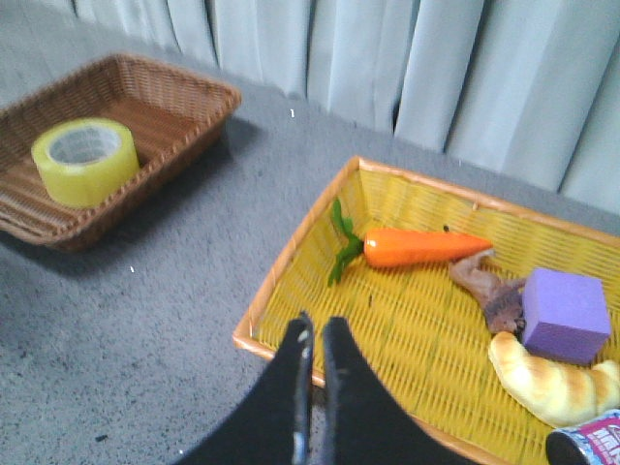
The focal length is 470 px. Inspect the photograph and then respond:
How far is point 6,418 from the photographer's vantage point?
1.289ft

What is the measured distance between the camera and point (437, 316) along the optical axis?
0.479 meters

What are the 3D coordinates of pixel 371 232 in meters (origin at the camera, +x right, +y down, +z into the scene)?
(0.062, 0.010, 0.510)

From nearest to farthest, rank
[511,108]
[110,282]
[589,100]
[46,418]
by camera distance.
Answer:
[46,418] → [110,282] → [589,100] → [511,108]

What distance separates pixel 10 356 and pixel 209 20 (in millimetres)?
584

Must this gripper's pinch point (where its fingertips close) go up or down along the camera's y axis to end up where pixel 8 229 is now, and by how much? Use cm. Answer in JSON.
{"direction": "up", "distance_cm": 2.5}

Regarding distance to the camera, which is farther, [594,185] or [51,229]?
[594,185]

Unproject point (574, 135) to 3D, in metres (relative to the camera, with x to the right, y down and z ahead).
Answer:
(0.325, -0.109, 0.596)

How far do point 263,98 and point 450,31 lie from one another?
319 mm

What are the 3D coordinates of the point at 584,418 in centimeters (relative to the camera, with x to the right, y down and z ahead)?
(21.5, 15.6, 37.9)

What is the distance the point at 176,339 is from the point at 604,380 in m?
0.377

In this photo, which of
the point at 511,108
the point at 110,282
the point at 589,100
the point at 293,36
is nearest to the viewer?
the point at 110,282

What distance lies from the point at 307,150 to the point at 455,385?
383mm

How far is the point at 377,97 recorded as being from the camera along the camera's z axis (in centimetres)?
68.0

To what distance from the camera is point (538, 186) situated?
25.71 inches

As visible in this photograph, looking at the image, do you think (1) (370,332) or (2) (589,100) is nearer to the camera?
(1) (370,332)

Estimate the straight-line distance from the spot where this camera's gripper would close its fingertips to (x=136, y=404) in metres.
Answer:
0.351

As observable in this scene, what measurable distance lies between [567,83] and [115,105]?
613mm

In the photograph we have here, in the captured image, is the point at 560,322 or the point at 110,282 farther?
the point at 110,282

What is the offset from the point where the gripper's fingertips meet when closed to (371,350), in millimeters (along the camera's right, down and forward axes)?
(54, 89, 331)

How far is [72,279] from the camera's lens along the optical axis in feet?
1.632

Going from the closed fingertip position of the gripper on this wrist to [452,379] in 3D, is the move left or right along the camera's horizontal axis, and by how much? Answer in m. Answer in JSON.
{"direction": "right", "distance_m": 0.125}

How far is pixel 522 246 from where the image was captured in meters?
0.512

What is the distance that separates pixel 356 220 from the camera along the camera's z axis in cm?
55.3

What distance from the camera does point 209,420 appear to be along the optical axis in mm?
401

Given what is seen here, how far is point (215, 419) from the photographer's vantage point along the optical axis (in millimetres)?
402

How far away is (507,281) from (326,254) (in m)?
0.184
